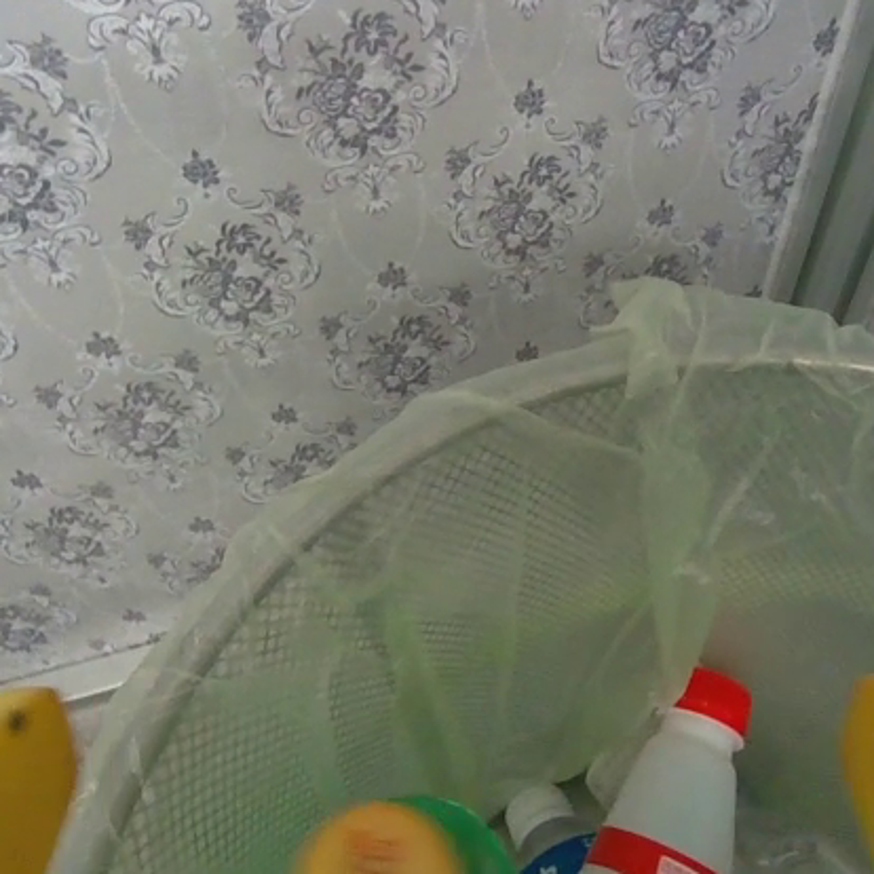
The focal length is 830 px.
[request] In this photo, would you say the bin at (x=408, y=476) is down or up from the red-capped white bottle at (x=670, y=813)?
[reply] Up.
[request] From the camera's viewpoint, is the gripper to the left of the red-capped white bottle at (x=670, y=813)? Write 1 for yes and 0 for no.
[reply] 1
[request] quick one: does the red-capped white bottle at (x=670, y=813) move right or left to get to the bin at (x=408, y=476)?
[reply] Left.
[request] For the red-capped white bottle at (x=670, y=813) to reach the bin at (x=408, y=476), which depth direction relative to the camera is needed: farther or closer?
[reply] Closer.
